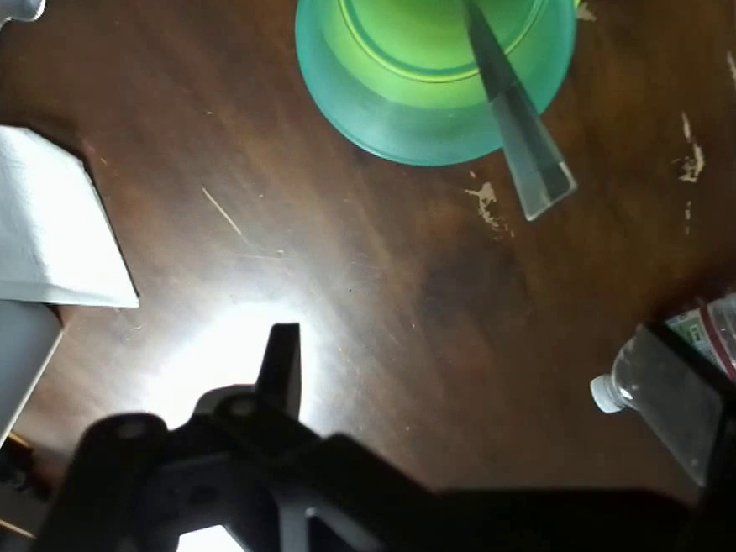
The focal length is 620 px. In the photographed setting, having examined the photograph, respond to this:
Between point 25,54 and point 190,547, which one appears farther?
point 190,547

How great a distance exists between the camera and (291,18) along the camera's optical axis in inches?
13.34

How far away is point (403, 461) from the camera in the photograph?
25.93 inches

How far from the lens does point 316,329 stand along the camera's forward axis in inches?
20.73

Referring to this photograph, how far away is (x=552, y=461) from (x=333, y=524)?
0.59m

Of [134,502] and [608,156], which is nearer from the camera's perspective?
[134,502]

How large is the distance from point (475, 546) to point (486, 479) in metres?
0.63

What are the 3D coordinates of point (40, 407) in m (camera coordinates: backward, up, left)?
(-0.680, -0.147, 0.366)

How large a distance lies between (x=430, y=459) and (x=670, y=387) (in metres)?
0.53

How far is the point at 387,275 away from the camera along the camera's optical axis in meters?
0.47

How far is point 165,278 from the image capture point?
505 mm

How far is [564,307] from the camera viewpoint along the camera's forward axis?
1.555 ft

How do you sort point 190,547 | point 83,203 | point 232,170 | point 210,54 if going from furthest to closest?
1. point 190,547
2. point 83,203
3. point 232,170
4. point 210,54

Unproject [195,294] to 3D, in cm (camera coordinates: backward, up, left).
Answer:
(-51.3, -1.6, 14.5)

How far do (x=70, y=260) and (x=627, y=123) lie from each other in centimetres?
42.5

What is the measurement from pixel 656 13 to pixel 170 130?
29.0 centimetres

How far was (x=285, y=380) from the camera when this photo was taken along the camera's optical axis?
0.13 metres

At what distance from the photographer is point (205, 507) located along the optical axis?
11.4 centimetres

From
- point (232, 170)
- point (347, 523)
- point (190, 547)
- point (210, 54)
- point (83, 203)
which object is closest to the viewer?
point (347, 523)

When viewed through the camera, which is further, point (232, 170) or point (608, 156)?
point (232, 170)

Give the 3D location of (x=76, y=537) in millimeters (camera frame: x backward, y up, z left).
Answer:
(-82, -35, 39)

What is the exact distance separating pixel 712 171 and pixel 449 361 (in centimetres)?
24.8

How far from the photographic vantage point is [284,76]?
36.3 centimetres
